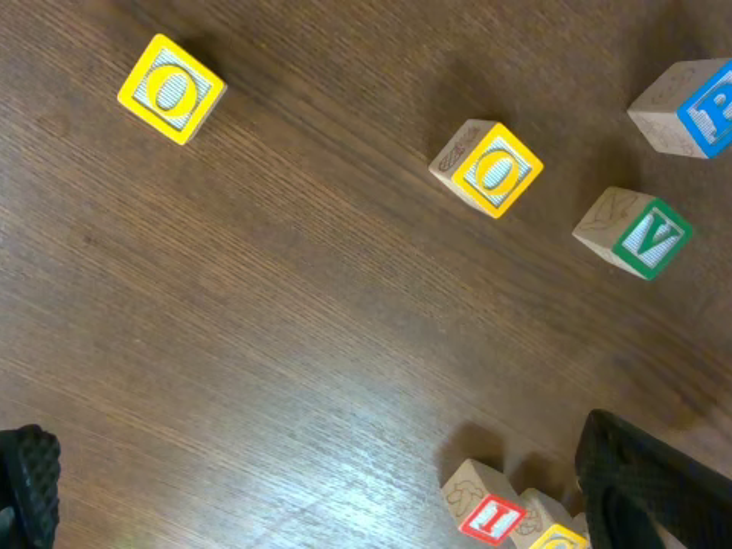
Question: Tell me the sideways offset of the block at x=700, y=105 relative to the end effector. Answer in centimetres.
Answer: Approximately 17.1 cm to the right.

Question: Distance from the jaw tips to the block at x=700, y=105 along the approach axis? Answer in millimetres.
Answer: Estimated 151 mm.

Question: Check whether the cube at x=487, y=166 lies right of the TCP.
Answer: Yep.

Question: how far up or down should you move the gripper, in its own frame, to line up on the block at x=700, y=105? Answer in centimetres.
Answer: It's 4.5 cm up.

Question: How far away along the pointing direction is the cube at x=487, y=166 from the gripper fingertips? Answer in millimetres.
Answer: Roughly 140 mm ahead of the tips.

